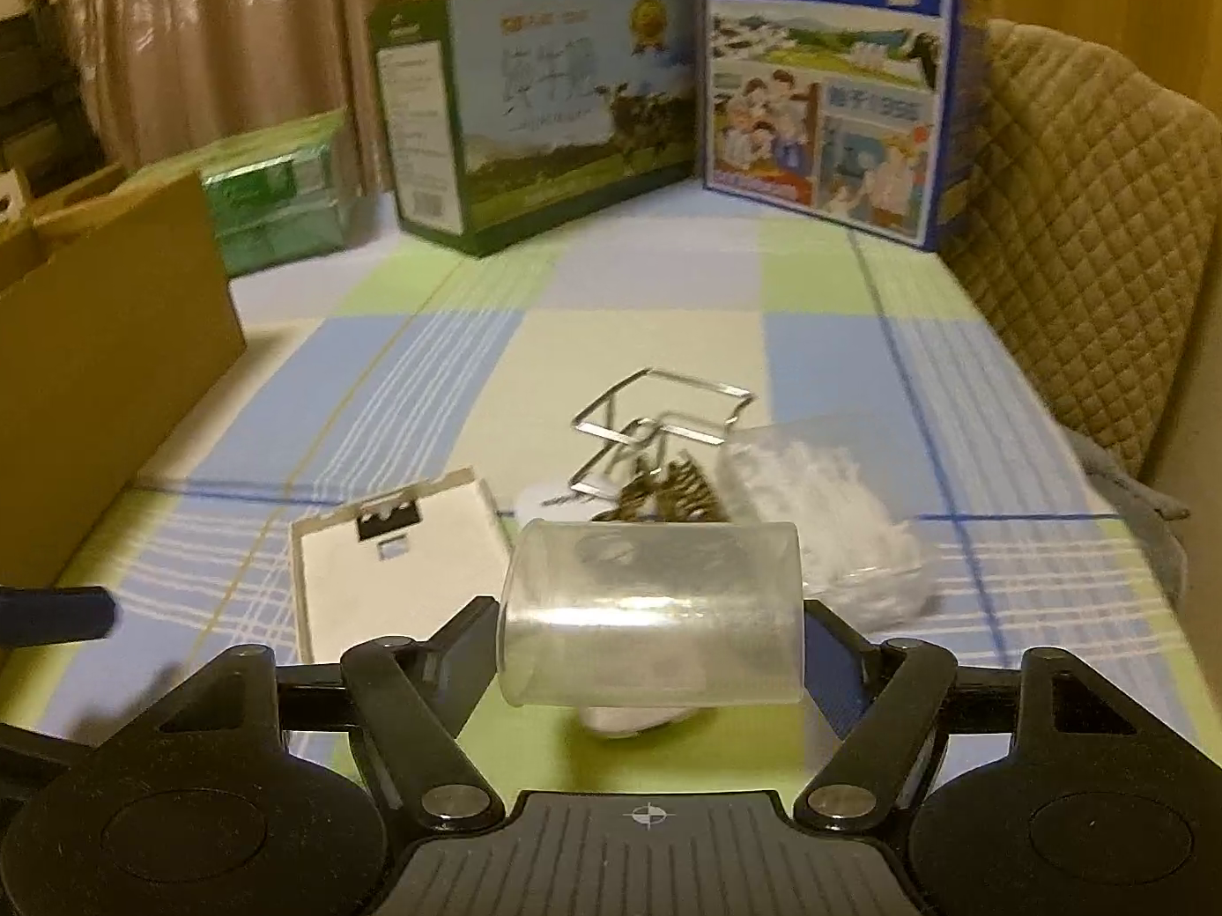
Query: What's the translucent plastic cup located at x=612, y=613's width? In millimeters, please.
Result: 40 millimeters.
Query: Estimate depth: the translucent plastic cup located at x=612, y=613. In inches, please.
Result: 5.2 inches.
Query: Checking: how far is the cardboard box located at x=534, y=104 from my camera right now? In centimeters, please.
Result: 44.2 centimeters.
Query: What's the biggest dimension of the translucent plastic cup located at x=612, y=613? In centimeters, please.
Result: 6.2 centimeters.
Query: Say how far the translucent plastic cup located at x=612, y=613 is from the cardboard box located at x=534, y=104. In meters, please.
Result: 0.436 meters.
